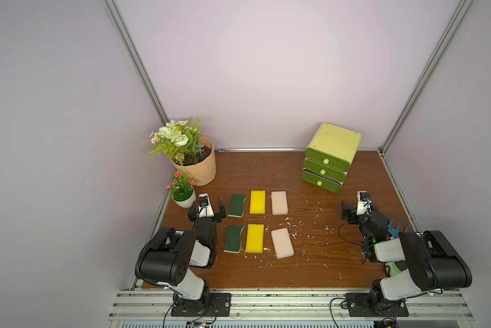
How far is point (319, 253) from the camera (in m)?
0.868
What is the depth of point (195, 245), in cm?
58.9
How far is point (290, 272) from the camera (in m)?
0.824
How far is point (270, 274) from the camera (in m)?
0.820
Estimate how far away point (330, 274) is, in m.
0.817
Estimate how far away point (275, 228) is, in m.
0.934
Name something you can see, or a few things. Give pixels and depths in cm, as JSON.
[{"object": "middle green drawer", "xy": [317, 168], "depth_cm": 97.5}, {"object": "yellow side up sponge", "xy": [258, 198], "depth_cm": 101.6}, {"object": "top green drawer", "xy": [322, 157], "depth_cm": 92.7}, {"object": "green pink drawer cabinet", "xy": [329, 154], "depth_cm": 91.5}, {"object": "bottom green drawer", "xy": [321, 182], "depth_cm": 103.1}, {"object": "large yellow sponge", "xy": [255, 235], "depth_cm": 90.2}]
